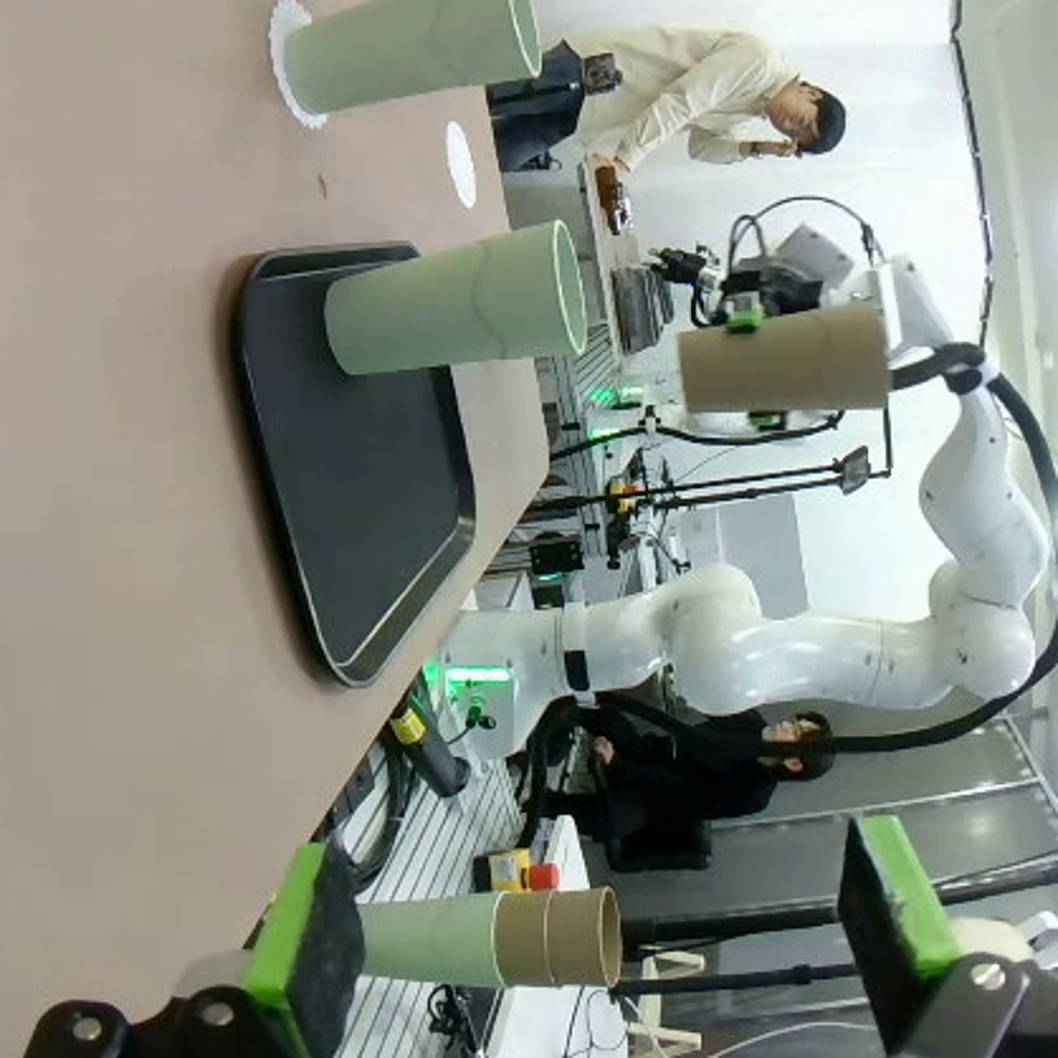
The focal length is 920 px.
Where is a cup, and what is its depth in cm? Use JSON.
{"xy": [499, 297], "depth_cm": 53.6}
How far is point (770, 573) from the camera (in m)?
2.591
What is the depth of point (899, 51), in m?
2.897
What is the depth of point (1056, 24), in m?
2.888
